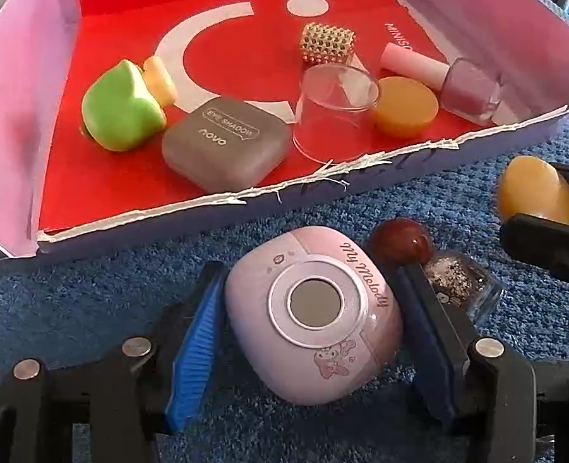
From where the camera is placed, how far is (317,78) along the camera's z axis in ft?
0.548

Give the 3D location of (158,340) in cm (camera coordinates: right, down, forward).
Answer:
(-2.9, 2.6, 8.6)

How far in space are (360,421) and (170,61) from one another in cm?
22.1

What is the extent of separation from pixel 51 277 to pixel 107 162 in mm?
63

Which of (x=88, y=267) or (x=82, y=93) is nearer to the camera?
(x=88, y=267)

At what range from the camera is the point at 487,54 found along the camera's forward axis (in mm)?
236

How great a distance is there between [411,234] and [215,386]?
9.1cm

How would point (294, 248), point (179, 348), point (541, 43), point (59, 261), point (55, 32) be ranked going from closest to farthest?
1. point (179, 348)
2. point (294, 248)
3. point (59, 261)
4. point (541, 43)
5. point (55, 32)

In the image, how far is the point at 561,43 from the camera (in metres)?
0.169

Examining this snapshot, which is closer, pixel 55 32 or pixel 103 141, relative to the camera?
pixel 103 141

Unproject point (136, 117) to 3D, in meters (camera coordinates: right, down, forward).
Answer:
(-0.067, -0.048, 0.159)

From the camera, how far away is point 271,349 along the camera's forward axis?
3.96 inches

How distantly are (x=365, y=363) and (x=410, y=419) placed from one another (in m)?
0.049

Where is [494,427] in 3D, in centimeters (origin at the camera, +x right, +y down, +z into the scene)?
(3.6, 3.6, 5.5)

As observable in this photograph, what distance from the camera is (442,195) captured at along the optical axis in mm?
178

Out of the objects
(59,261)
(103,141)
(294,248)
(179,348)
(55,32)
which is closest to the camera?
(179,348)

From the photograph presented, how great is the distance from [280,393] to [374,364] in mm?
27

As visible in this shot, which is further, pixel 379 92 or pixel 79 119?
pixel 79 119

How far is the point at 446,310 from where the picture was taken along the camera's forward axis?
91 mm

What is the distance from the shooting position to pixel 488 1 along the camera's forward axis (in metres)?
0.213

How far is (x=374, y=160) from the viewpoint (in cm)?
13.5

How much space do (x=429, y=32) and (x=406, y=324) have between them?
246 millimetres

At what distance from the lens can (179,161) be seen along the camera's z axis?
0.525 feet
